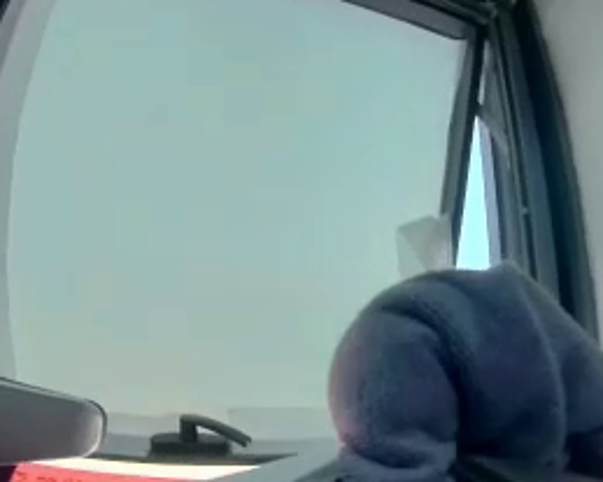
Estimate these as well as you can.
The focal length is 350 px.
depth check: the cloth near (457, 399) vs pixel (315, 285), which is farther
pixel (315, 285)
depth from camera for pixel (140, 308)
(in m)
0.523
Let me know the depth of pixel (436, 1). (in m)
0.474
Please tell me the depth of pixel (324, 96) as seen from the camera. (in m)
0.552
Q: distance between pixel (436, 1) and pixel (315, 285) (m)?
0.490
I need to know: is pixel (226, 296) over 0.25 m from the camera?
yes
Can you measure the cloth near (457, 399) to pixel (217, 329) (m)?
0.499
